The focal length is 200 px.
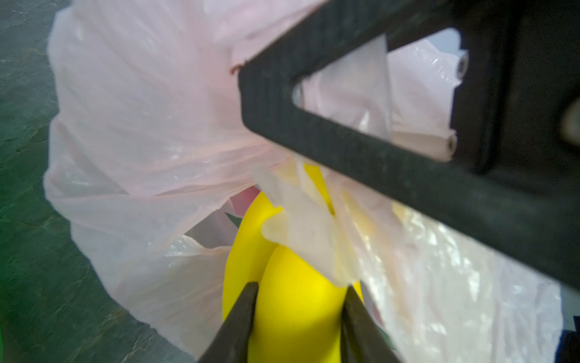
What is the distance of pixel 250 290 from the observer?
0.083 metres

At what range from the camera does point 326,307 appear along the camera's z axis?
0.241 feet

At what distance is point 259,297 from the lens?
7.7cm

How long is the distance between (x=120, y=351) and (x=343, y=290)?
20.4 centimetres

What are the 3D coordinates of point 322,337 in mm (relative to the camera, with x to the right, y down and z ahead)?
(11, 53, 73)

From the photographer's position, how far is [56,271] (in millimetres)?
173

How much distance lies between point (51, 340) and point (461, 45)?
0.292 meters

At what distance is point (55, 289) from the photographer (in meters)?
0.169

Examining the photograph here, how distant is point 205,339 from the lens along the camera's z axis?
0.155 metres

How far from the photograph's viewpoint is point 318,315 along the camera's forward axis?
72mm

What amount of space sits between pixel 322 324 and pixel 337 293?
0.011 m

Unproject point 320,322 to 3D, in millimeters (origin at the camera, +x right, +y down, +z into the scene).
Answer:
(10, 48, 72)

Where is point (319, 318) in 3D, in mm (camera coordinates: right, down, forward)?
(9, 46, 72)

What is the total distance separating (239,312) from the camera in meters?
0.070

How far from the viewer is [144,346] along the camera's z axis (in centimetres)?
17.0
